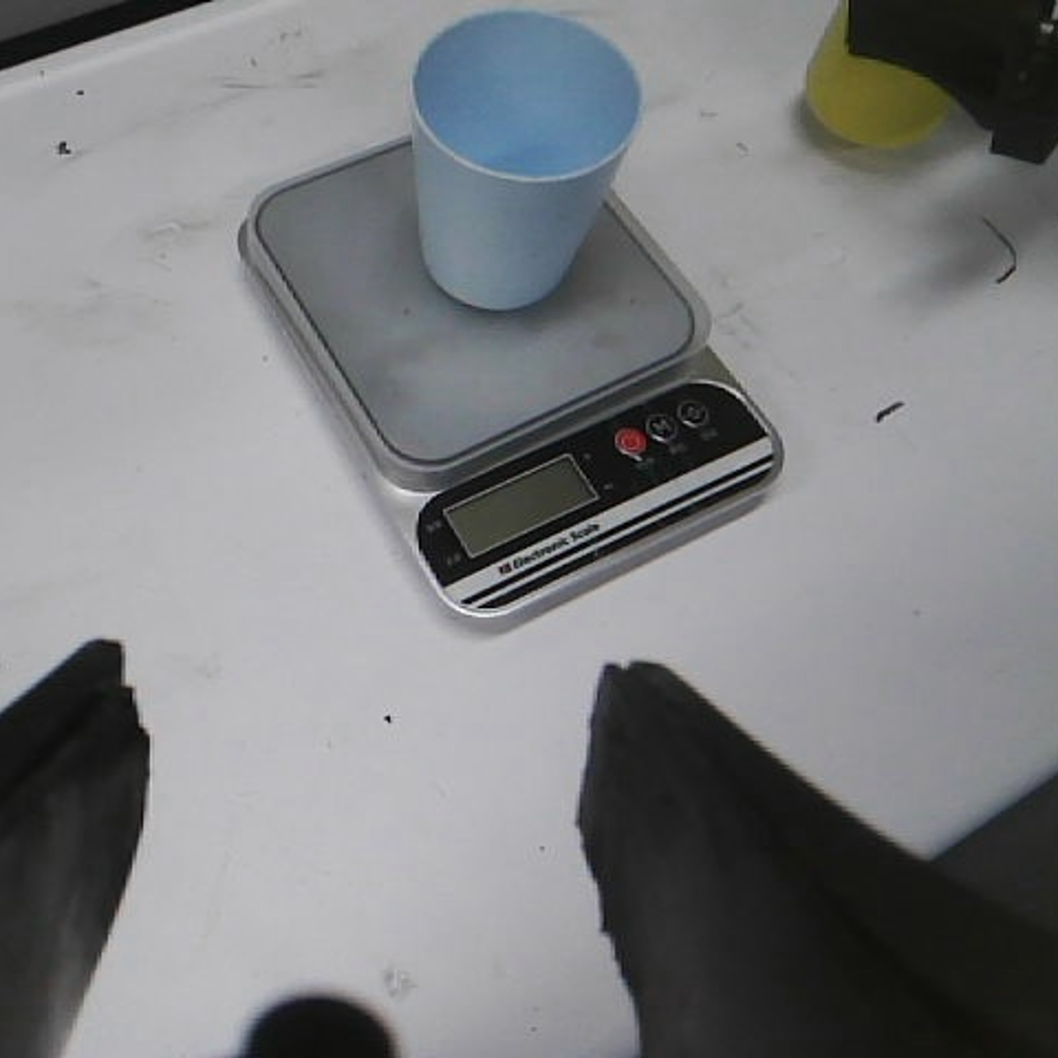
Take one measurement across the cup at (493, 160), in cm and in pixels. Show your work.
Real size ≈ 6.6 cm
Edge pixels: (415, 160), (618, 160)
Apparent size = 618 - 415 = 203 px
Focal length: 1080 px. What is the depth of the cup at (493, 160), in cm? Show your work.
Distance from the camera = focal length · real size / apparent size = 1080 · 6.6 / 203 = 35.1 cm
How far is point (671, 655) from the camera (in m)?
0.388
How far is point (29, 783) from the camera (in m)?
0.087
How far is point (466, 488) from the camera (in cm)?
39.3
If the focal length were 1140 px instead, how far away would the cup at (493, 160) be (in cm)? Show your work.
Distance from the camera = focal length · real size / apparent size = 1140 · 6.6 / 203 = 37.1 cm
